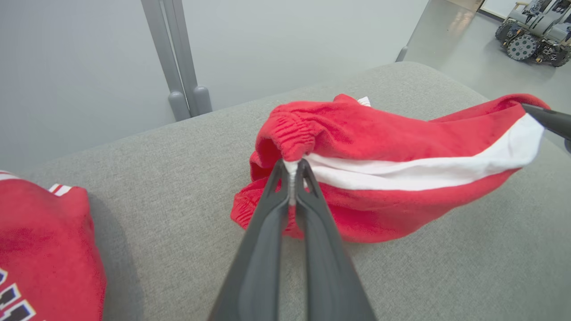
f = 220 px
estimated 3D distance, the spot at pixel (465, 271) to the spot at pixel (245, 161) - 28.5 centimetres
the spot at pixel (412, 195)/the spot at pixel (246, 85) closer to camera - the spot at pixel (412, 195)
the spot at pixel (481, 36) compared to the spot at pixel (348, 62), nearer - the spot at pixel (348, 62)
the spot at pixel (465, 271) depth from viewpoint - 23.3 centimetres
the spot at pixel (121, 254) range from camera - 20.1 centimetres
